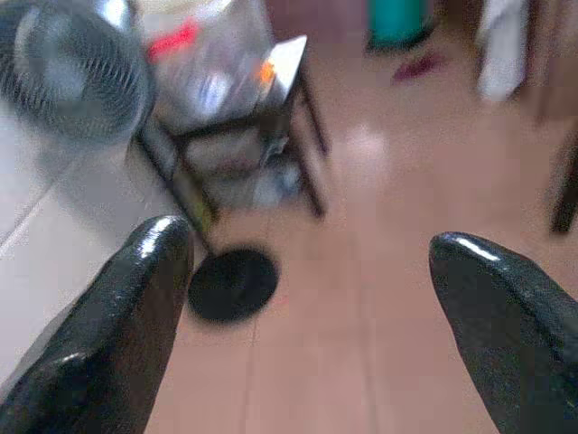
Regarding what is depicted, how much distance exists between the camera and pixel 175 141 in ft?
3.398

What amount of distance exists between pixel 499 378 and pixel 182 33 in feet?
2.984

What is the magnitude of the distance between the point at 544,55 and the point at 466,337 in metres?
1.324

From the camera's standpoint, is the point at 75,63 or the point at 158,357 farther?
the point at 75,63

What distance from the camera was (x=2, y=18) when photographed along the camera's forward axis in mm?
569

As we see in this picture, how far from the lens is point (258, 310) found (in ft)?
3.387

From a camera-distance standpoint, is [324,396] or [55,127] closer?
[55,127]

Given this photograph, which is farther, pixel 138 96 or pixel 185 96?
pixel 185 96

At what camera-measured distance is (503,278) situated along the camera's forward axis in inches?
2.78

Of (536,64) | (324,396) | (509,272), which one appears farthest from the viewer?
(536,64)

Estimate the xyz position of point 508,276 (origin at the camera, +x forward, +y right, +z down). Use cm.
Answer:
(7.1, 4.1, 1.2)

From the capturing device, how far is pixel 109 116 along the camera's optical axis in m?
0.651

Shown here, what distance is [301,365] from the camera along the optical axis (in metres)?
0.890

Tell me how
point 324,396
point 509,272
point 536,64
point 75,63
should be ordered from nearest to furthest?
point 509,272, point 75,63, point 324,396, point 536,64

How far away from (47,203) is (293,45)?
2.842ft

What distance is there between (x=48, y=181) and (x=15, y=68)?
24.9 centimetres

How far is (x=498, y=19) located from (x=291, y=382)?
128.4 cm

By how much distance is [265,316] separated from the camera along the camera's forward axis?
1015 millimetres

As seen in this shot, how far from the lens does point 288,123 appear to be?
3.259 ft

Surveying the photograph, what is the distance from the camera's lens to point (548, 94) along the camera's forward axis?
1.162 meters

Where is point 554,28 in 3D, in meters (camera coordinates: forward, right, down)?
(1.011, 0.715, -0.516)

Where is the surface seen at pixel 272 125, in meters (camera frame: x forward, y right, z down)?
(0.985, -0.058, -0.243)
